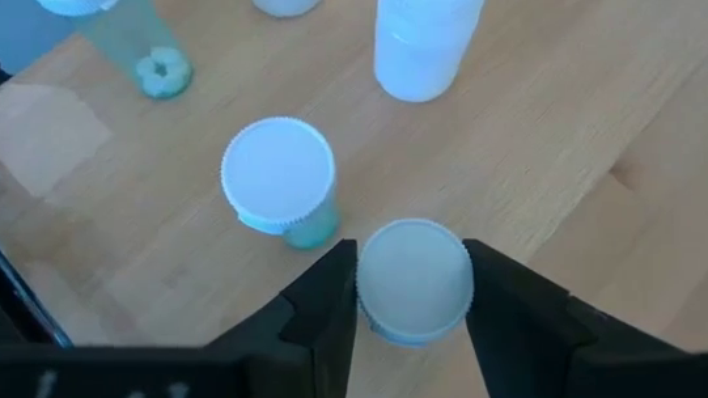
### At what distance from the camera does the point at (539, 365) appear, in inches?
About 2.6 inches from the camera.

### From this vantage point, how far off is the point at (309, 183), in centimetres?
It's roughly 9.7 centimetres from the lens.

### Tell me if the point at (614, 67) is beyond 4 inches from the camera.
Yes

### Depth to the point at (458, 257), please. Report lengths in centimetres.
Roughly 9.5 centimetres.

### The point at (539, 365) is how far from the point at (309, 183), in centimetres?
My estimate is 5.8 centimetres.

